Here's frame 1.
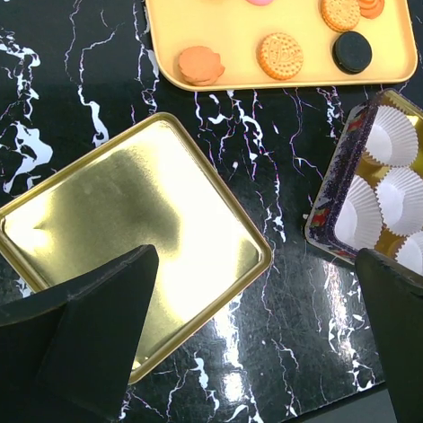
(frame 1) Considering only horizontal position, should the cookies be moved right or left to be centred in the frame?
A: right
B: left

B

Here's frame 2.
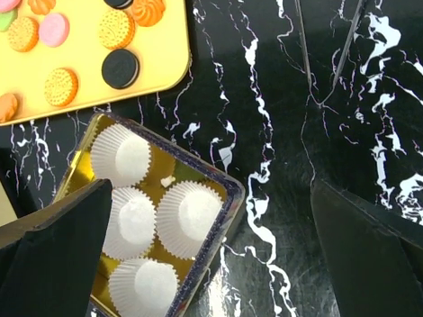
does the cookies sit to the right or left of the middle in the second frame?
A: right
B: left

B

